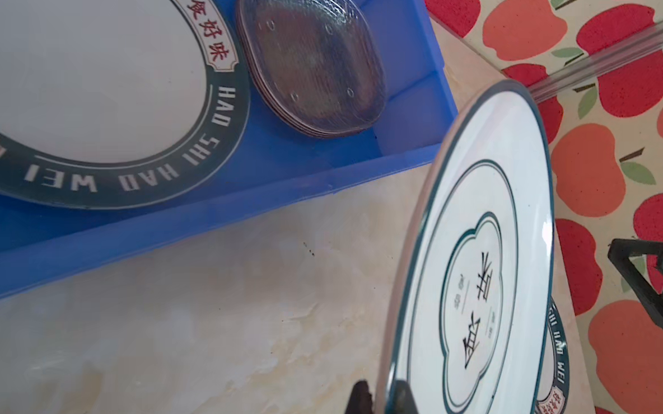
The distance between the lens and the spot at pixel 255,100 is 31.5 centimeters.
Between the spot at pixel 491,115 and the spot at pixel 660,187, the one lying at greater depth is the spot at pixel 660,187.
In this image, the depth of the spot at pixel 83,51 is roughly 23.6 centimeters.
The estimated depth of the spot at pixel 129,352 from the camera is 23.3 centimeters.
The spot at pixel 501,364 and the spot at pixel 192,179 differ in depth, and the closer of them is the spot at pixel 501,364.
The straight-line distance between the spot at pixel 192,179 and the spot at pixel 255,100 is 9.8 centimeters.
